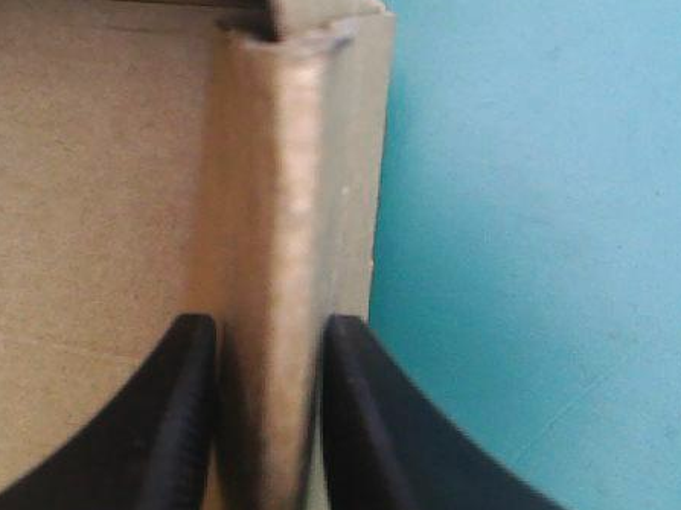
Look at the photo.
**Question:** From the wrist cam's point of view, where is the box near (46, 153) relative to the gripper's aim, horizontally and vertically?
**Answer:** I'd say 2.4in left and 0.2in up.

